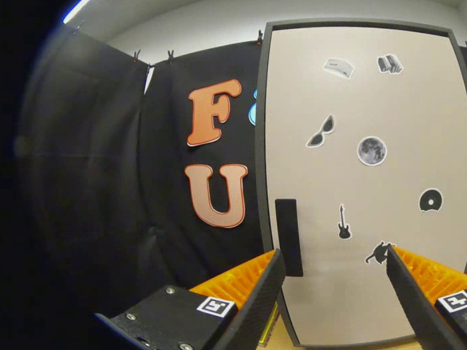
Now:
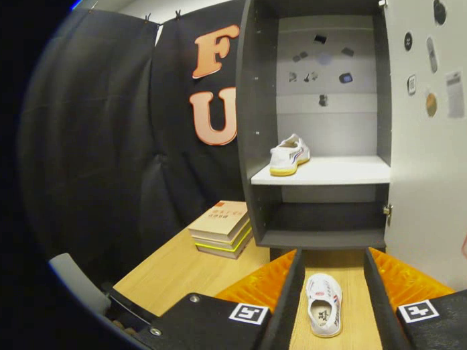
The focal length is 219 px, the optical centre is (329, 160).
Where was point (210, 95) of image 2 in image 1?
[208, 170]
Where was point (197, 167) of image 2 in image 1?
[199, 243]
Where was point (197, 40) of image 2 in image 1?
[192, 95]
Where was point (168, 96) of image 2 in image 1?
[160, 160]
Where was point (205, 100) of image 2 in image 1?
[203, 174]
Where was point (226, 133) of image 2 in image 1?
[231, 216]
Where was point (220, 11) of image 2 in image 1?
[218, 59]
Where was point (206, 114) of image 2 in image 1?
[205, 192]
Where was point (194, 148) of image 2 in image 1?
[194, 224]
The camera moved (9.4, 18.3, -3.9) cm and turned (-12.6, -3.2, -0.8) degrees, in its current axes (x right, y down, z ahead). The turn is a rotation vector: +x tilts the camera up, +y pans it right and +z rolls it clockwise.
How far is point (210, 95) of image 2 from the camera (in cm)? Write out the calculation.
Match in image 1: (208, 170)
Lens distortion: too large to triangulate
Estimated depth ~ 83.0 cm
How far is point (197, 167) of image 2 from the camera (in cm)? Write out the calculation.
Match in image 1: (199, 243)
Lens distortion: too large to triangulate
Estimated depth ~ 89.2 cm
